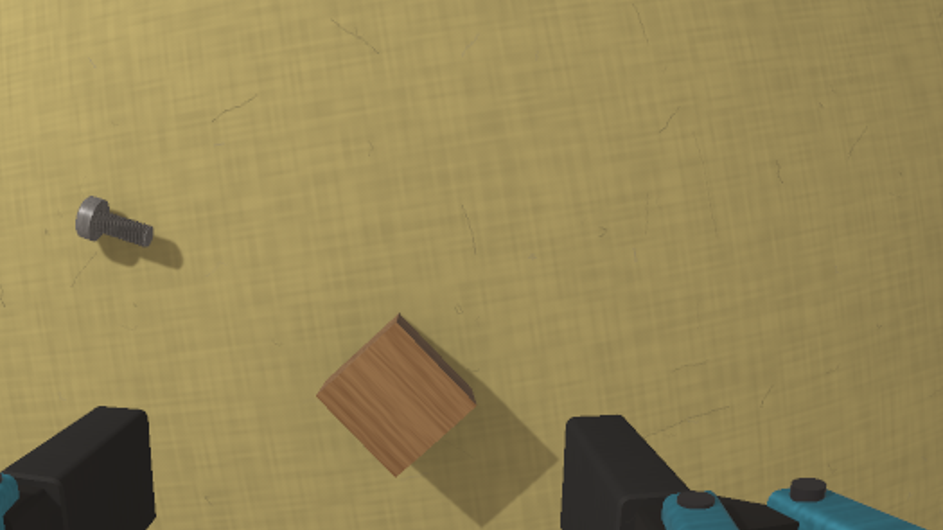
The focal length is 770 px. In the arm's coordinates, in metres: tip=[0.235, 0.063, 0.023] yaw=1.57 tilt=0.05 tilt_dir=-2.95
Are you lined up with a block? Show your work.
Block: pixel (397, 396)
Going straight down, the gripper lands at: (385, 365)
Error right in the picture ~ 0.004 m
Error up in the picture ~ -0.009 m
Picture right, in the arm's axes = (cos(yaw), sin(yaw)) = (cos(1.57), sin(1.57)) = (0.001, 1.000)
Picture up, in the arm's axes = (-sin(yaw), cos(yaw)) = (-1.000, 0.001)
Move = error right * picture right + error up * picture up = 0.004 * (0.001, 1.000) + (-0.009) * (-1.000, 0.001) = (0.009, 0.004) m
New position = tip + move = (0.235, 0.063) + (0.009, 0.004) = (0.244, 0.067) m
Distance to move = sqrt(0.009**2 + 0.004**2) = 0.010 m
Lined up (within 0.02 m)? 0.010 < 0.02, so yes
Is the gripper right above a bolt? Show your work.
Bolt: pixel (110, 223)
Going straight down, the gripper lands at: (385, 365)
Error right in the picture ~ -0.095 m
Error up in the picture ~ 0.043 m
Picture right, in the arm's axes = (cos(yaw), sin(yaw)) = (cos(1.57), sin(1.57)) = (0.001, 1.000)
Picture up, in the arm's axes = (-sin(yaw), cos(yaw)) = (-1.000, 0.001)
Move = error right * picture right + error up * picture up = -0.095 * (0.001, 1.000) + 0.043 * (-1.000, 0.001) = (-0.043, -0.095) m
New position = tip + move = (0.235, 0.063) + (-0.043, -0.095) = (0.192, -0.032) m
Distance to move = sqrt((-0.043)**2 + (-0.095)**2) = 0.104 m
Lined up (within 0.02 m)? 0.104 >= 0.02, so no
